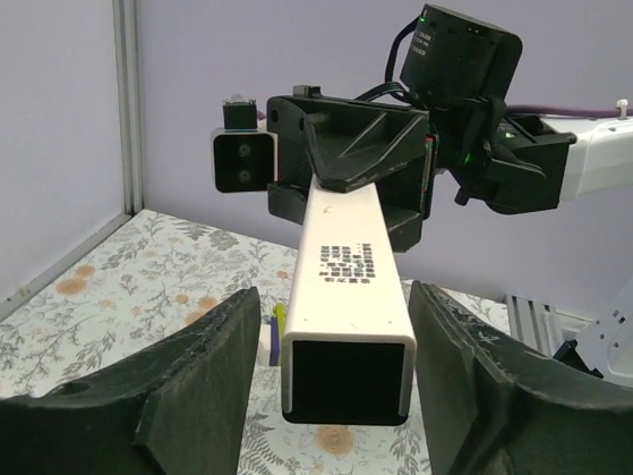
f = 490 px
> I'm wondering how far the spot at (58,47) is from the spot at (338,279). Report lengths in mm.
727 millimetres
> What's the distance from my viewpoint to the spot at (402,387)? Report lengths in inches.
4.2 inches
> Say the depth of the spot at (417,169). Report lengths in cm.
25.7 centimetres
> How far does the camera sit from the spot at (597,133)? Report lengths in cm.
35.0 centimetres
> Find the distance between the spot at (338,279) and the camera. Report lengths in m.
0.124 metres
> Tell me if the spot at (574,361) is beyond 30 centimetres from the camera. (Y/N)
Y
